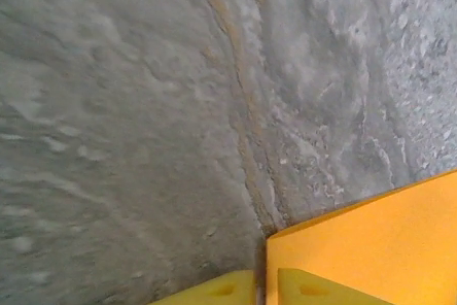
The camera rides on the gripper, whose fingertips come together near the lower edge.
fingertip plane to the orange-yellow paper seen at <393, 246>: 3 centimeters.
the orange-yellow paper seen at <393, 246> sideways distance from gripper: Right: 4 centimeters.
